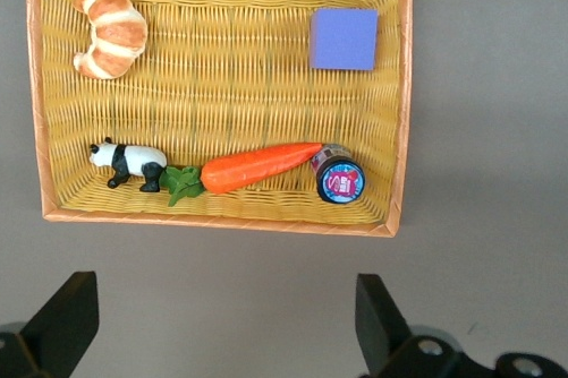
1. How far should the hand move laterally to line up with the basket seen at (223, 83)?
2.6 cm to the left.
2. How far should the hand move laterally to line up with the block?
10.0 cm to the right.
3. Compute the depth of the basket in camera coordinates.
51.7 cm.
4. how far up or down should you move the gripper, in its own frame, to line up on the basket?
9.0 cm up.
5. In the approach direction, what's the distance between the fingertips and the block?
29.4 cm.
